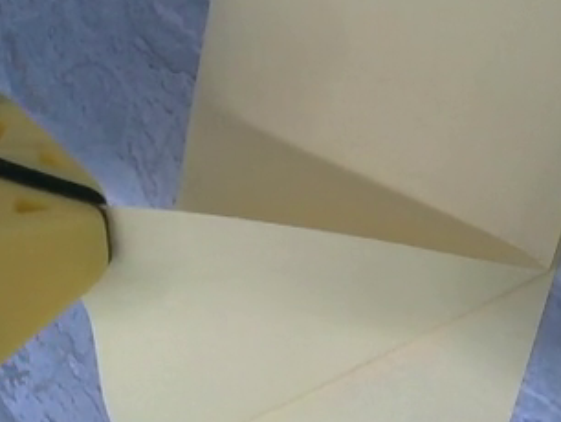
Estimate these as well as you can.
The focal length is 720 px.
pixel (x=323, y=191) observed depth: 0.15 meters.
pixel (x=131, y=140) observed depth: 0.20 meters.
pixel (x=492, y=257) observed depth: 0.13 meters.
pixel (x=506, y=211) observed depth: 0.13 meters.
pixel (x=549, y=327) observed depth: 0.12 meters.
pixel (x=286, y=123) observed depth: 0.16 meters.
